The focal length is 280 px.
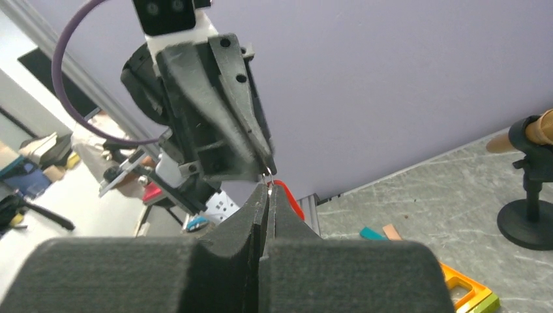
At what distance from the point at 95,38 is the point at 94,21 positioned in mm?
35

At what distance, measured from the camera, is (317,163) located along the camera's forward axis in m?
0.83

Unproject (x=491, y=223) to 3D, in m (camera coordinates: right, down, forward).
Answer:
(0.438, 0.142, 0.585)

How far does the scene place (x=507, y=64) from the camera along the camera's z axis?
2.220 feet

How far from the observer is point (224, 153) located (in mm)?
205

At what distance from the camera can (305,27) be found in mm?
616

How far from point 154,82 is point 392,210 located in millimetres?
645

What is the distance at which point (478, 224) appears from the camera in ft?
1.95

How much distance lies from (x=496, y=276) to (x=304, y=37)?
1.980ft

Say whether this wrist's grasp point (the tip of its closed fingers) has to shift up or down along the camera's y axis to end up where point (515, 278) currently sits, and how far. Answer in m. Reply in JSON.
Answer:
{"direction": "down", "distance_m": 0.200}

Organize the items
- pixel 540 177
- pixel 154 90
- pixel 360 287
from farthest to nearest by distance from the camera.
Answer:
pixel 540 177 → pixel 154 90 → pixel 360 287

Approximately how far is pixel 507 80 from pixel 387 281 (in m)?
0.89

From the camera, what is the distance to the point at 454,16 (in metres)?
0.61

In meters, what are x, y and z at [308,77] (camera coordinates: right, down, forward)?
(0.065, -0.187, 0.681)

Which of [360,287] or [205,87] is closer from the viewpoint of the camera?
[360,287]

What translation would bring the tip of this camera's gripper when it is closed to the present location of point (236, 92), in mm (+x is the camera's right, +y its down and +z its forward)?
(-24, -60, 39)

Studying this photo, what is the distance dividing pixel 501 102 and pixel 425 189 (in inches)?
11.98

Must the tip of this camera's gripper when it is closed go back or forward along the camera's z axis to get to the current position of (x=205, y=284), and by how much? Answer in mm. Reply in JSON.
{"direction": "back", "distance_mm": 110}

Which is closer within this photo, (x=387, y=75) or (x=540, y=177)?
(x=540, y=177)

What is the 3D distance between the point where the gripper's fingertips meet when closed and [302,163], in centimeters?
67.9

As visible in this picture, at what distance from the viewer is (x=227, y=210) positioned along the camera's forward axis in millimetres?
580

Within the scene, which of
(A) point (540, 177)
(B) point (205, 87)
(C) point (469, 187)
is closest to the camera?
(B) point (205, 87)

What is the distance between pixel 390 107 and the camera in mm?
732

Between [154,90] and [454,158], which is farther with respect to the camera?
[454,158]

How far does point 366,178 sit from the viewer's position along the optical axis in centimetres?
86.0

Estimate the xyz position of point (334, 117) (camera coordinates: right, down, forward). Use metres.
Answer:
(0.138, -0.100, 0.742)

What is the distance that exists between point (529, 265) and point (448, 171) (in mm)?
275
